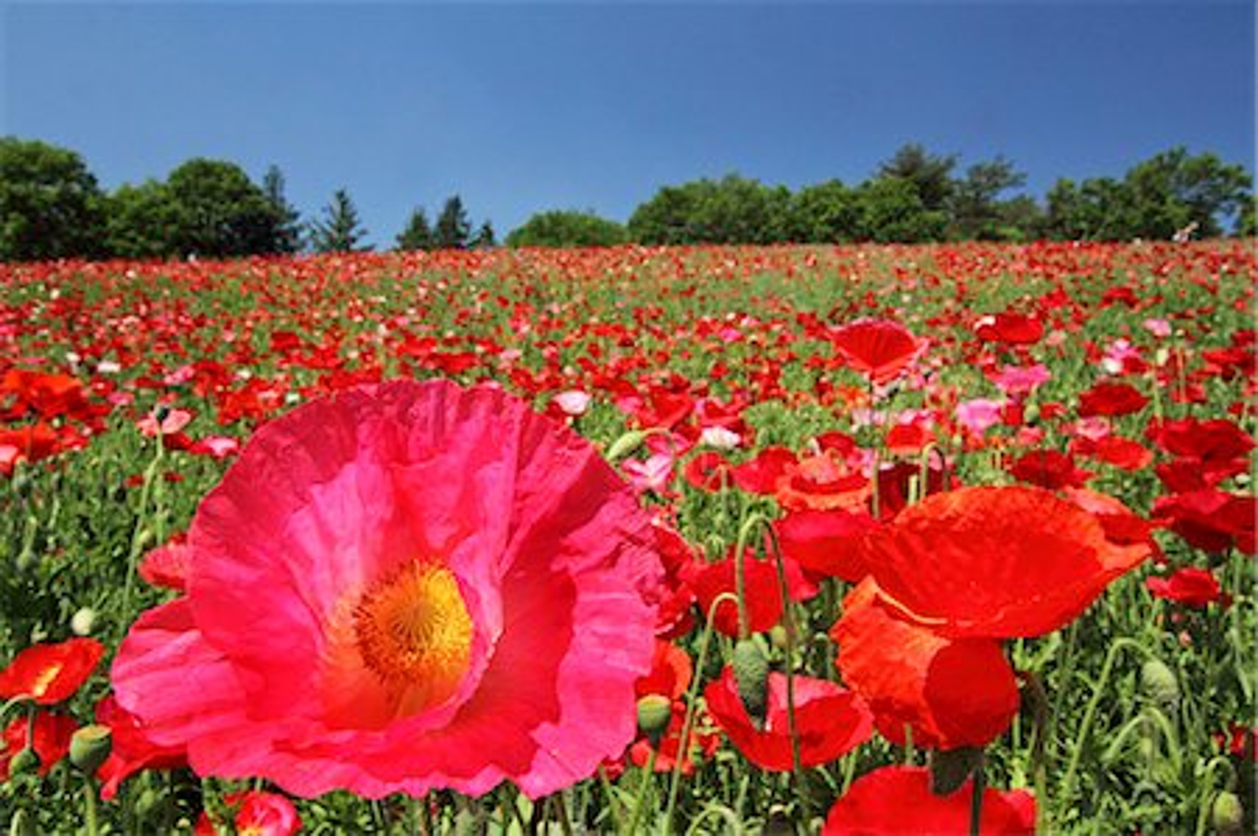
need width of the yellow flower center
Answer: 2.2 centimetres
How far would I have to move to get from the poppy flower near (403, 605) to the yellow flower center near (415, 633) in a straight line?
Answer: 0.6 centimetres
What length does the seed pod near (753, 678) have?
Answer: 2.2 centimetres
width check, the poppy flower near (403, 605) vs 4 centimetres: is it wider
(Y/N)
Answer: Y
From the camera, how far is the seed pod near (753, 678)?
Answer: 30.5 centimetres
depth of the poppy flower near (403, 605)
Answer: 24.4 centimetres
Need depth of the yellow flower center from the camera.
Answer: 24.3 centimetres
